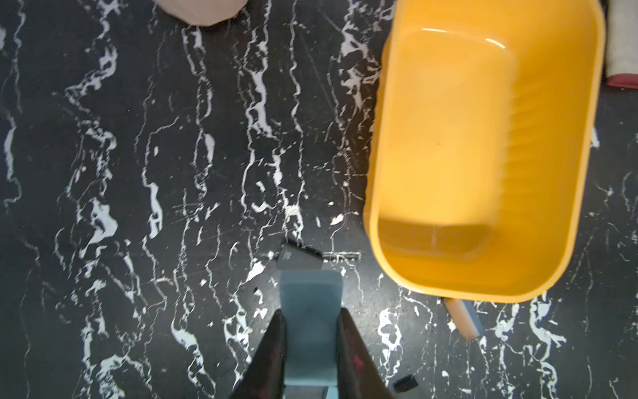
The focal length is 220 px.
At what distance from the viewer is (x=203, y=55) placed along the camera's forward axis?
22.3 cm

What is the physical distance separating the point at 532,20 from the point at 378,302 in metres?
0.275

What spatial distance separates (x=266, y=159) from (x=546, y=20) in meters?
0.262

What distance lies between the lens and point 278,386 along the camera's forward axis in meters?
0.060

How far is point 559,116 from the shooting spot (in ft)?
0.590

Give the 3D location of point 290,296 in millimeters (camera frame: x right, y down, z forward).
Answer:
(-8, 35, 82)

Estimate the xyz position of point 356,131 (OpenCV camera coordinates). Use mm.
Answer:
(45, -62, 230)

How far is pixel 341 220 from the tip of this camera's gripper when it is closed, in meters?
0.144

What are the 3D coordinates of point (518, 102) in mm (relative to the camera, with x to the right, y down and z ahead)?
(200, -84, 216)

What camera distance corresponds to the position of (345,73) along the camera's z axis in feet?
0.748

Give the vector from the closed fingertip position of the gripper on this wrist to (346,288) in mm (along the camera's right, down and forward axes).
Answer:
(36, 42, 142)

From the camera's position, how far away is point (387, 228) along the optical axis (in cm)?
22.9

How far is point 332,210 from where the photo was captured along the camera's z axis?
23.3 centimetres

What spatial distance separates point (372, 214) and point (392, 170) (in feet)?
0.269

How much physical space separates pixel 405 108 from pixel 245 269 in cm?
22.6

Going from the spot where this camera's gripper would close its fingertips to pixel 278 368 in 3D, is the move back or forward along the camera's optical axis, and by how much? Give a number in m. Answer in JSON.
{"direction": "back", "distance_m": 0.031}

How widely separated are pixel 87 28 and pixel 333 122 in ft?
0.842

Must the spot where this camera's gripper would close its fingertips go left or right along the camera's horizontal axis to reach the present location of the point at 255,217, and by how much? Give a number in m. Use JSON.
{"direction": "left", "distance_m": 0.060}

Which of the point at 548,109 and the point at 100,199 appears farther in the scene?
the point at 100,199

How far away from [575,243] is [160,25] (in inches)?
19.12

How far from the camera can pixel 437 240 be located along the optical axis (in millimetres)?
232

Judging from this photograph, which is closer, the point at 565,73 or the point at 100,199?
the point at 565,73

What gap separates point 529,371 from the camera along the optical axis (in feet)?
0.813

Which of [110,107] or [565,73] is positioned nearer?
[565,73]

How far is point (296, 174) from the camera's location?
231 millimetres
